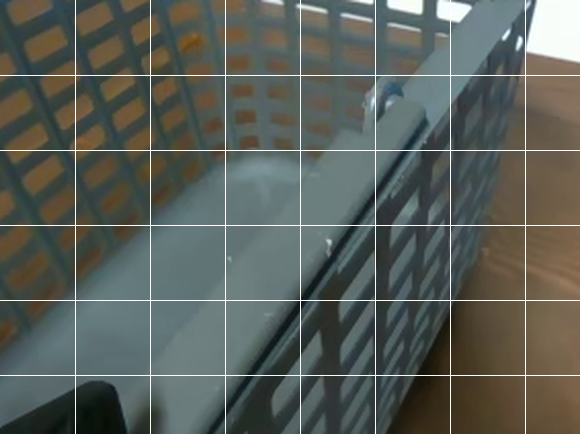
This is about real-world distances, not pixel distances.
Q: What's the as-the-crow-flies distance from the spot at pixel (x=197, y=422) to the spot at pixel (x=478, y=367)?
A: 0.351 metres
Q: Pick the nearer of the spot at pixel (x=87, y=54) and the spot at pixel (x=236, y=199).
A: the spot at pixel (x=87, y=54)
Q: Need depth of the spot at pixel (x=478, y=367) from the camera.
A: 0.424 metres
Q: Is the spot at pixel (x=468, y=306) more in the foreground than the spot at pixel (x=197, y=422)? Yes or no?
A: no
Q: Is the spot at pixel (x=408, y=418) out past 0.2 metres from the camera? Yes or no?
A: yes
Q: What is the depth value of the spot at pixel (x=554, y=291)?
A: 0.460 metres
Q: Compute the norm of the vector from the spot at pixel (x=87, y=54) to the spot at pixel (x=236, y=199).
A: 0.159 metres
